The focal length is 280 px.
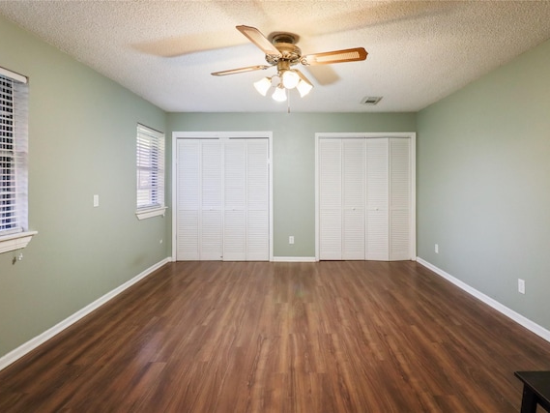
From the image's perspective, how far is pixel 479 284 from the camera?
3.13 metres

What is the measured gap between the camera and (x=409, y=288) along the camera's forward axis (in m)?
3.44

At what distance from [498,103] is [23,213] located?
4.39 meters

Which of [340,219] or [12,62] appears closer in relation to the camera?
[12,62]

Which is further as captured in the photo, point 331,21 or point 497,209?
point 497,209

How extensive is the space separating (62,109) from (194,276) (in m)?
2.47

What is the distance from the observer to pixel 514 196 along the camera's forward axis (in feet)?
8.66

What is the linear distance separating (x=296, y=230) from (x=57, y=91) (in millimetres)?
3472

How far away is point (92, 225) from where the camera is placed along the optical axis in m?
2.93

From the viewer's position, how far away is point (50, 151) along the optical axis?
94.8 inches

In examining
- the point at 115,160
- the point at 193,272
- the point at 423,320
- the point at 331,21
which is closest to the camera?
the point at 331,21

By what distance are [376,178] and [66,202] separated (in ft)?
13.7

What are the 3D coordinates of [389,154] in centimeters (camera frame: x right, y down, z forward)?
(189, -86, 465)

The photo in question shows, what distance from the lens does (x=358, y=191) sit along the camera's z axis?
471 cm

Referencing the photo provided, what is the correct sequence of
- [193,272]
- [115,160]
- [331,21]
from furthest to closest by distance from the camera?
[193,272]
[115,160]
[331,21]

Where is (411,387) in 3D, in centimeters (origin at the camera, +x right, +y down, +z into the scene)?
(84, 112, 173)

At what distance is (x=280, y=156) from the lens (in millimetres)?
4679

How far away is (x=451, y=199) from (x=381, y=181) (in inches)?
46.5

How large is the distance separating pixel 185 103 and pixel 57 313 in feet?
9.90

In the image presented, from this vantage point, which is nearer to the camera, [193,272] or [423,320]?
[423,320]

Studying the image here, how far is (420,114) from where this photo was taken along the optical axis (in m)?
4.51

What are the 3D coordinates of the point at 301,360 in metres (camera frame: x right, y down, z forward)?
(0.19, 1.10, 2.02)

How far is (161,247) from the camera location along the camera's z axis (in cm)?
458
